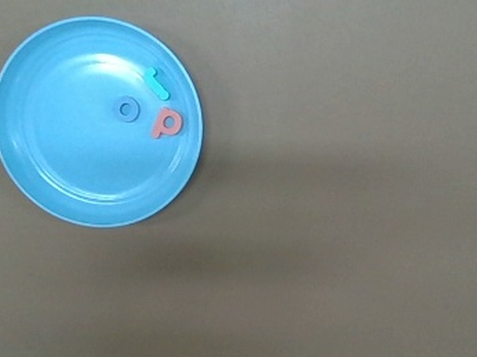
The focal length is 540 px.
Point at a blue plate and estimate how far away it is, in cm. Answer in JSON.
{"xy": [98, 130], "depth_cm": 52.1}
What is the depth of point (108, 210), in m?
0.53
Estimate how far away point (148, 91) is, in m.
0.51
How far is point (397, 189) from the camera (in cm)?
54.6
